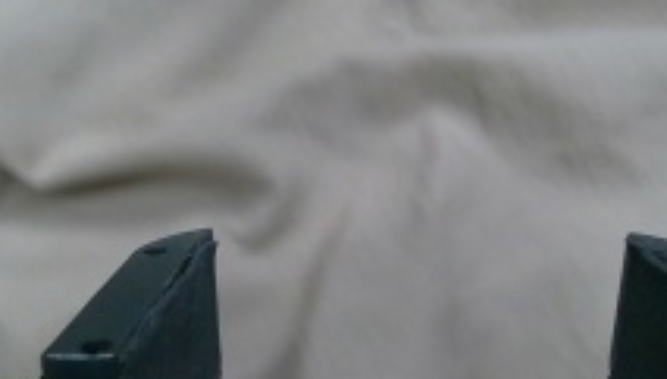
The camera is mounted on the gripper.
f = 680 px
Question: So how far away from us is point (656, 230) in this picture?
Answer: Approx. 132 mm

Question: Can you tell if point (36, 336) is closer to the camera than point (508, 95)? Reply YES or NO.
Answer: YES

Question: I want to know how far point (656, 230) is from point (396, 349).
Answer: Approx. 57 mm

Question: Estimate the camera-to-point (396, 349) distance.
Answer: Approx. 126 mm

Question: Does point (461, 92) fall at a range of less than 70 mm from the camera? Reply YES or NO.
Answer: NO

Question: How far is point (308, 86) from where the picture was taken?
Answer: Approx. 151 mm

